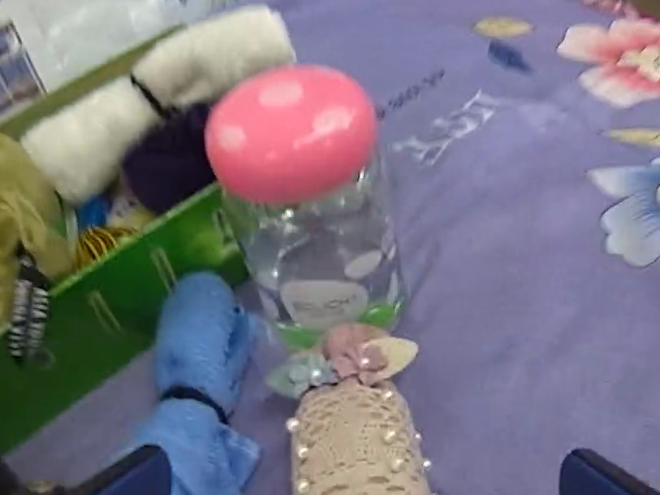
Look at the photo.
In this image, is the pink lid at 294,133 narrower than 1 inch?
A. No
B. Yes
A

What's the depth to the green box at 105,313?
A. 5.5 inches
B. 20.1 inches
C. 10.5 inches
C

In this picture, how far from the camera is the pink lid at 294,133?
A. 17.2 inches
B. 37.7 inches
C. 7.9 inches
C

